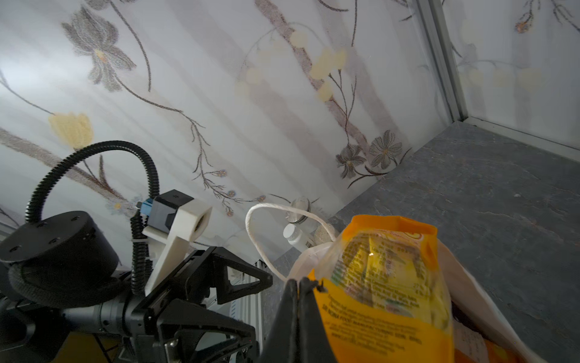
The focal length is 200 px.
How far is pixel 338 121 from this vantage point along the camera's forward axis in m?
0.532

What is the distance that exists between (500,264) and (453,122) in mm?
379

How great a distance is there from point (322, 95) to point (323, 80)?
1.19 inches

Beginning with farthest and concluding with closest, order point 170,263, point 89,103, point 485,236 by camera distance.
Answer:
point 89,103, point 485,236, point 170,263

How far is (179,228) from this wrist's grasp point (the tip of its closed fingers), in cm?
15.0

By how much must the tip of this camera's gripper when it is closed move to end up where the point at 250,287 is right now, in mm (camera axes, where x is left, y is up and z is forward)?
(58, -83, 164)

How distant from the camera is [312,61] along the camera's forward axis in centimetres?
45.5

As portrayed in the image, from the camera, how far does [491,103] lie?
46.6 centimetres

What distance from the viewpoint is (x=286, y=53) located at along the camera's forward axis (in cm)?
43.7

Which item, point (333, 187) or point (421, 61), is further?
point (333, 187)

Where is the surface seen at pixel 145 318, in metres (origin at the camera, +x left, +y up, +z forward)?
(0.131, -0.116, 0.175)

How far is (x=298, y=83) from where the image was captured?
0.470 meters

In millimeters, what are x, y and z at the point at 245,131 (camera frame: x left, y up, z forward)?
(127, 98, 496)

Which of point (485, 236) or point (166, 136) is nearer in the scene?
point (485, 236)

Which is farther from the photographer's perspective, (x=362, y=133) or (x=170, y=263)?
(x=362, y=133)

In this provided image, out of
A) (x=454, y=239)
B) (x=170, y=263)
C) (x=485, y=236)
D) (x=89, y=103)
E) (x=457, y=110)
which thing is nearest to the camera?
(x=170, y=263)

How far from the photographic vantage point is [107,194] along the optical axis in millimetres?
501

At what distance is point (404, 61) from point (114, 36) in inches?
23.55

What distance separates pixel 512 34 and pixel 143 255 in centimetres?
61.2

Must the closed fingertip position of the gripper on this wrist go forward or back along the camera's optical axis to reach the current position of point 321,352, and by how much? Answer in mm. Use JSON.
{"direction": "back", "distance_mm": 37}

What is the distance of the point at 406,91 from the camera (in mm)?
525

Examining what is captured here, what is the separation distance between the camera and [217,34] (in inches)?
15.73

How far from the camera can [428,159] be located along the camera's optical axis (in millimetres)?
526

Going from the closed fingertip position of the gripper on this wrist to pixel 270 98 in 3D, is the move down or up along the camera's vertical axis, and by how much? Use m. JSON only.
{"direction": "up", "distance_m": 0.214}

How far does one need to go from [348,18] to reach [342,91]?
136mm

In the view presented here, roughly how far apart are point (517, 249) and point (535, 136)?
246mm

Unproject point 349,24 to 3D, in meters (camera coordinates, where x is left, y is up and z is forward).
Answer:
(-0.109, 0.296, 0.434)
